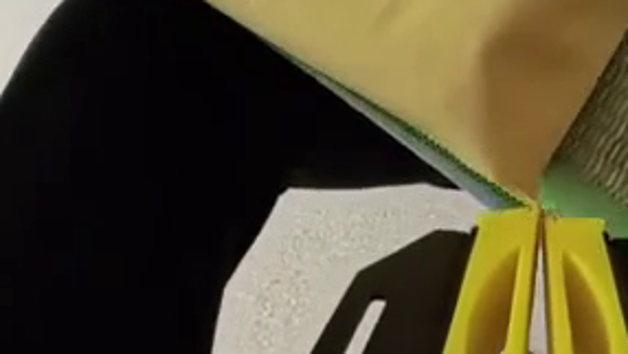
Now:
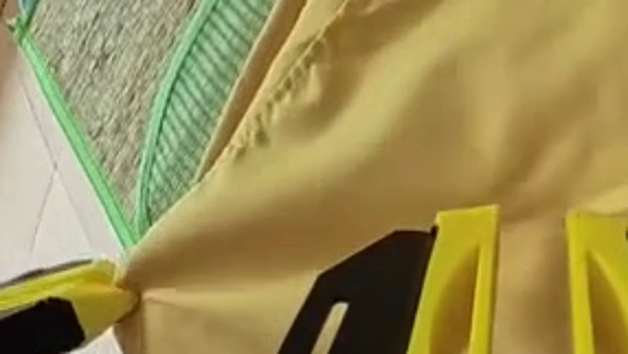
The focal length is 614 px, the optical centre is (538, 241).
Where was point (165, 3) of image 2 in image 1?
out of view
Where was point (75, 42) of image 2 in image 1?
out of view
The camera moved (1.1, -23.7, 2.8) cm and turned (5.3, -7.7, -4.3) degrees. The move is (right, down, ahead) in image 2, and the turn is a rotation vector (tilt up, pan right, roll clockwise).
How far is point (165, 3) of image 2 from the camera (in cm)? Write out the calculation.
In image 1: out of view, so can't triangulate
Depth ≈ 35.9 cm
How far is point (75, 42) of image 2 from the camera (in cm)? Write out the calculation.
In image 1: out of view, so can't triangulate
Depth ≈ 41.2 cm
